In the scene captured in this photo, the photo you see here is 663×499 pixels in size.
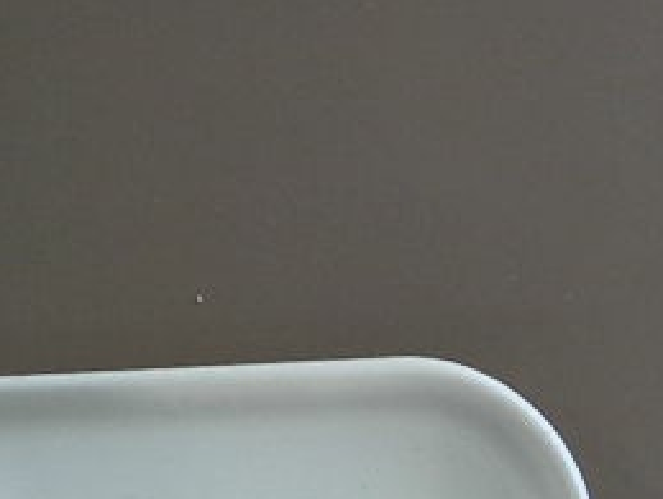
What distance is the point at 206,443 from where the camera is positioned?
0.25m

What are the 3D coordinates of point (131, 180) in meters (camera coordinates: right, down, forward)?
(-0.043, -0.015, 0.252)

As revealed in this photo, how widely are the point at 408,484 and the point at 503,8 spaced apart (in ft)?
0.32

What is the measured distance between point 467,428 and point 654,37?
0.284 feet

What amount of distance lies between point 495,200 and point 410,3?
44 mm

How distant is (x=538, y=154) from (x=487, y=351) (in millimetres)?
41

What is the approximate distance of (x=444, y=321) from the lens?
0.794ft

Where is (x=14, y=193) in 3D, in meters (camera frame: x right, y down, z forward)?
(-0.069, -0.012, 0.256)

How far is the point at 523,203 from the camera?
0.24 meters

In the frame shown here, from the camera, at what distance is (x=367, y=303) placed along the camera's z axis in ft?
0.80

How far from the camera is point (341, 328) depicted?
0.24 m

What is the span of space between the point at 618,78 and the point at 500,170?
3.0 cm

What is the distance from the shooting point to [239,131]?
0.814ft

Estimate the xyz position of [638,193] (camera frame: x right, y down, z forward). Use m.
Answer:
(0.061, -0.011, 0.236)

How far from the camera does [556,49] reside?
0.24m

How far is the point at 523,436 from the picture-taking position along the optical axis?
0.23 m

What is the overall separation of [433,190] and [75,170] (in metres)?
0.08

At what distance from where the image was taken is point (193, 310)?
0.25 meters
